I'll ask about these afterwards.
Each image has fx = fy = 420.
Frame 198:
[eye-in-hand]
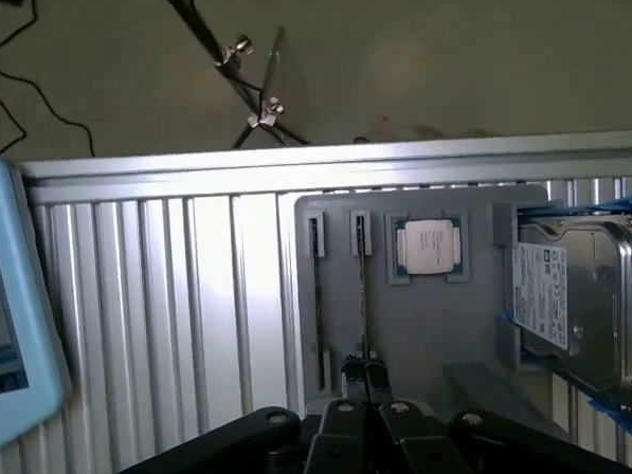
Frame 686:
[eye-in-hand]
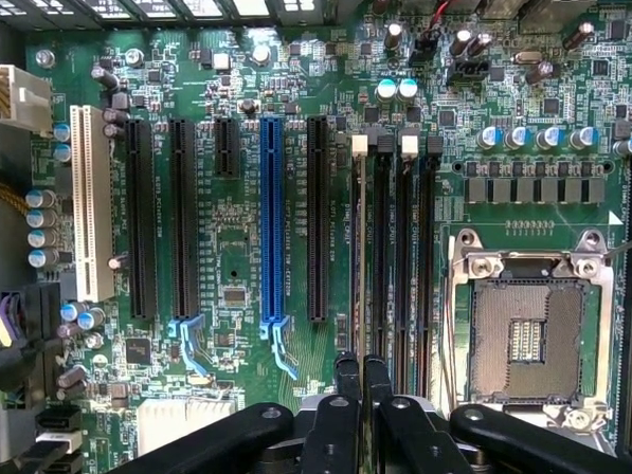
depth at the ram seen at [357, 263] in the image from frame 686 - 19.0 cm
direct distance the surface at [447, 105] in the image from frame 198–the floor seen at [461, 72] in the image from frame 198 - 10.1 cm
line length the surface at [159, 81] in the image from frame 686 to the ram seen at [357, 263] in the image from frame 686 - 12.3 cm
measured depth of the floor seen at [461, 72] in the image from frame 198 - 118.7 cm
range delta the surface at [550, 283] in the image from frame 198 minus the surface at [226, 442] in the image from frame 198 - 16.8 cm
